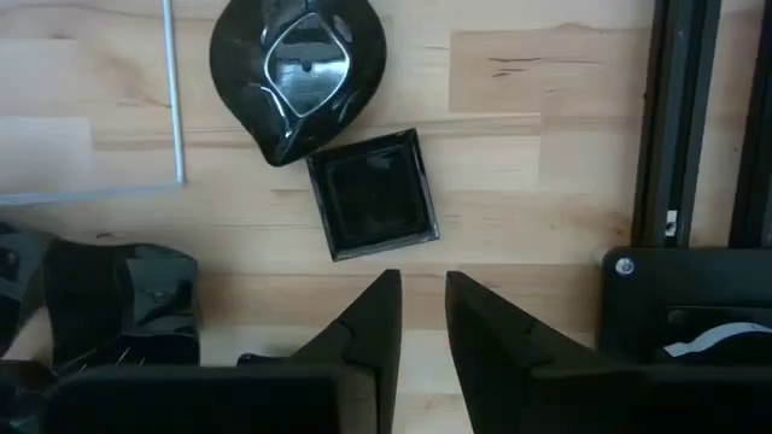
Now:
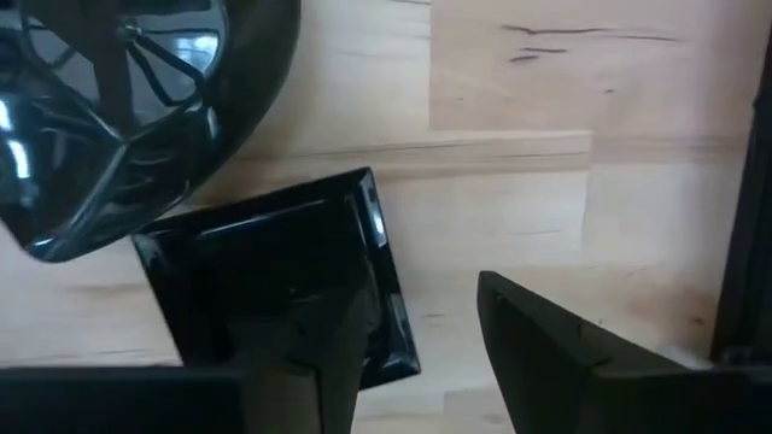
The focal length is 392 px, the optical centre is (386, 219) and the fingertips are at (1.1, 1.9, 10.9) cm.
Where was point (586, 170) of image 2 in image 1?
[539, 135]
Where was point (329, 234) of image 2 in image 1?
[395, 163]
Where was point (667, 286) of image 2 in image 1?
[597, 208]
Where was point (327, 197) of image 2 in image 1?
[393, 145]
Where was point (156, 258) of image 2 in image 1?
[314, 173]
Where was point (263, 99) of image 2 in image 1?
[367, 98]
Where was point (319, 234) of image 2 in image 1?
[390, 163]
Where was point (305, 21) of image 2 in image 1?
[388, 60]
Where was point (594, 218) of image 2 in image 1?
[544, 163]
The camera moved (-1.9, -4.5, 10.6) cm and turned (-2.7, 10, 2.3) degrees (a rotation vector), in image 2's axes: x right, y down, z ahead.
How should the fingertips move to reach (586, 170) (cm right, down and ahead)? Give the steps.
In image 1: (539, 135)
Lens distortion: small
Corrected for the turn = (539, 135) rotated by (2.7, -10, -2.3) degrees = (462, 116)
Disparity in x = 462 - 586 = -124 px
Pixels from centre = 462 - 386 = 76 px
Depth = (focal length * move right - pixels from centre * move ahead) / disparity = (392 * (-1.9) - 76 * 10.6) / (-124) = (-744.8 - 805.6) / (-124) = -1550.4 / (-124) = 12.5 cm
Right of the camera = (x - centre x) * depth / focal length = (586 - 386) * 12.5 / 392 = 6.4 cm
Down from the camera = (y - centre y) * depth / focal length = (170 - 219) * 12.5 / 392 = -1.6 cm
From the fingertips = (right, down, depth) - fingertips = (6.4, -1.6, 12.5) - (1.1, 1.9, 10.9) = (5.3, -3.5, 1.6) cm
Between the fingers? no
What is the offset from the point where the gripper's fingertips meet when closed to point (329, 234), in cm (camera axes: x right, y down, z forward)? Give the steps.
In image 1: (395, 163)
Lens distortion: small
Corrected for the turn = (395, 163) rotated by (2.7, -10, -2.3) degrees = (323, 144)
Disparity in y = 144 - 234 = -90 px
Pixels from centre = 144 - 219 = -75 px
Depth = (focal length * move down - pixels from centre * move ahead) / disparity = (392 * (-4.5) - (-75) * 10.6) / (-90) = (-1764 - (-795)) / (-90) = -969 / (-90) = 10.8 cm
Right of the camera = (x - centre x) * depth / focal length = (329 - 386) * 10.8 / 392 = -1.6 cm
Down from the camera = (y - centre y) * depth / focal length = (234 - 219) * 10.8 / 392 = 0.4 cm
From the fingertips = (right, down, depth) - fingertips = (-1.6, 0.4, 10.8) - (1.1, 1.9, 10.9) = (-2.7, -1.5, -0.1) cm
Between the fingers? maybe
